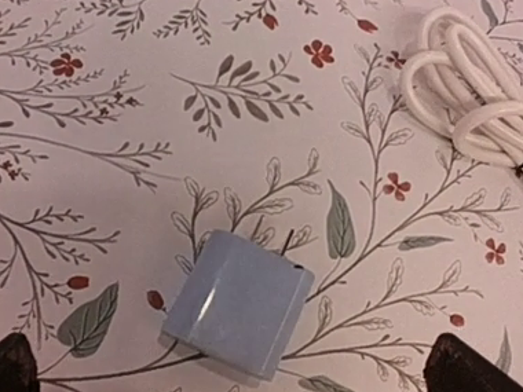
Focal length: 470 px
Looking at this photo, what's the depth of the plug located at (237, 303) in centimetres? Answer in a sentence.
The plug located at (237, 303) has a depth from the camera of 15.0 centimeters.
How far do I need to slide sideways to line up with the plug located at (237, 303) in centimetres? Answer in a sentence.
The TCP must translate sideways to align with the plug located at (237, 303), by 0.2 centimeters right.
